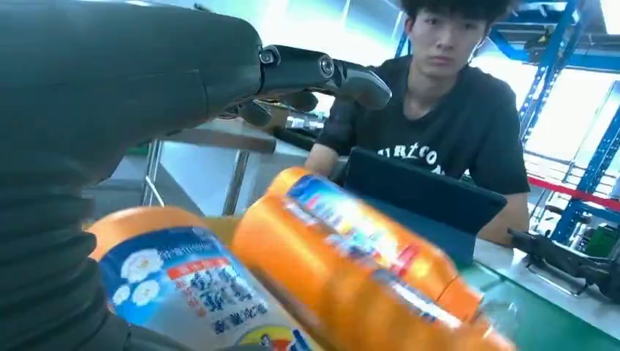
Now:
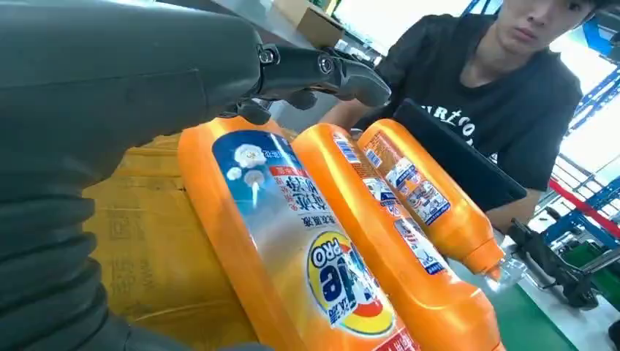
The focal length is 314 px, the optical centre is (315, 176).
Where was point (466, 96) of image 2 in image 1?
[416, 128]
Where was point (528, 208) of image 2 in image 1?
[521, 214]
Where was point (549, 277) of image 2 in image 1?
[578, 279]
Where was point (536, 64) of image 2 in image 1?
[464, 81]
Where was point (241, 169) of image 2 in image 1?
[130, 285]
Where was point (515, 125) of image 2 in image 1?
[472, 139]
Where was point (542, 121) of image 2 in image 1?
[494, 127]
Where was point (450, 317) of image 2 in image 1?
out of view
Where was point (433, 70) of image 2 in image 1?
[375, 116]
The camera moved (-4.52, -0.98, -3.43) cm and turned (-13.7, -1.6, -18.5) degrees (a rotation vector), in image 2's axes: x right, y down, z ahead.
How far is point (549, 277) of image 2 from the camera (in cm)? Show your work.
Match in image 1: (578, 279)
Lens distortion: small
With the camera's turn undone = (578, 279) rotated by (13.7, 1.6, 18.5) degrees = (540, 277)
Disparity in x = 540 - 549 = -9 px, too small to triangulate
Estimated depth ~ 59.1 cm
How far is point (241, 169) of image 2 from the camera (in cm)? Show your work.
Match in image 1: (130, 285)
Lens distortion: small
With the camera's turn undone = (130, 285) rotated by (13.7, 1.6, 18.5) degrees = (135, 147)
Disparity in x = 135 - 241 = -106 px
Pixels from centre = 135 - 315 = -180 px
Depth = (focal length * move right - pixels from centre * move ahead) / disparity = (314 * (-4.52) - (-180) * (-3.43)) / (-106) = (-1419.28 - 617.4) / (-106) = -2036.68 / (-106) = 19.2 cm
